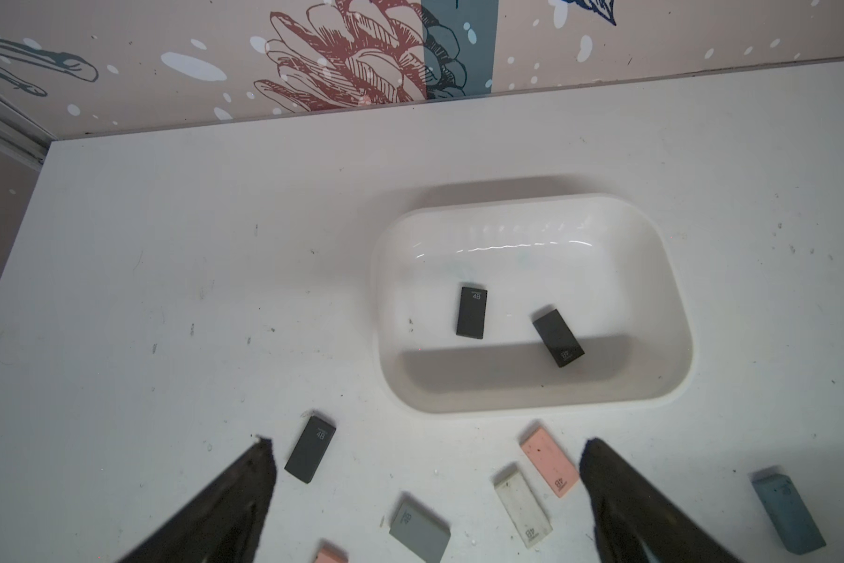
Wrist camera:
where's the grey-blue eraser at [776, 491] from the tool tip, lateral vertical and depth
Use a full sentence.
In the end effector's own frame, reaching the grey-blue eraser at [776, 491] takes a move of 11.0 inches to the right, 6.6 inches down and 3.4 inches forward.
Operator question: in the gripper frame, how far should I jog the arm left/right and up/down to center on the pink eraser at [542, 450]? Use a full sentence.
The alignment correction needed for the pink eraser at [542, 450] in the gripper's frame is 3.9 inches to the right and 6.1 inches down.
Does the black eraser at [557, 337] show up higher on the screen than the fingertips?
Yes.
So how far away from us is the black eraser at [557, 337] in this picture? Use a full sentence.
The camera sees the black eraser at [557, 337] at a depth of 11.5 inches.
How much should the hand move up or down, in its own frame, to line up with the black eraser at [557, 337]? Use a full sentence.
The up/down offset of the black eraser at [557, 337] from the tool axis, in the end effector's frame, is 3.6 inches down.
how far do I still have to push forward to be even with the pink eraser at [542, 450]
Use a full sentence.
Counting only the direction the gripper points, the pink eraser at [542, 450] is ahead of the jaw tips by 4.4 inches.
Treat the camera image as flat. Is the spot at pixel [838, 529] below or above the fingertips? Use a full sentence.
In the camera image, the spot at pixel [838, 529] is below the fingertips.
